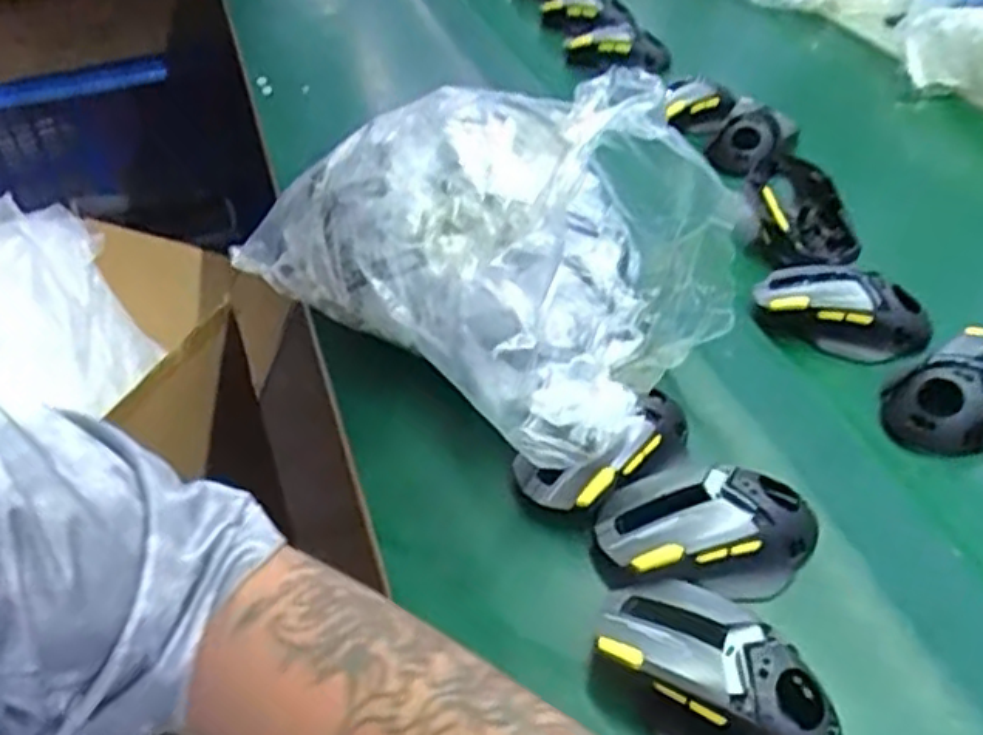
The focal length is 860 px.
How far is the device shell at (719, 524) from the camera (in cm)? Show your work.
Endpoints: (595, 519), (817, 541)
True span ≈ 12.2 cm
Span in the image = √((817 - 595)² + (541 - 519)²) = 223 px
Distance from the camera = focal length × true span / span in the image = 860 × 12.2 / 223 = 47.0 cm
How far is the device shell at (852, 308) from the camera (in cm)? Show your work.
Endpoints: (752, 289), (932, 336)
True span ≈ 13.2 cm
Span in the image = √((932 - 752)² + (336 - 289)²) = 186 px
Distance from the camera = focal length × true span / span in the image = 860 × 13.2 / 186 = 61.0 cm
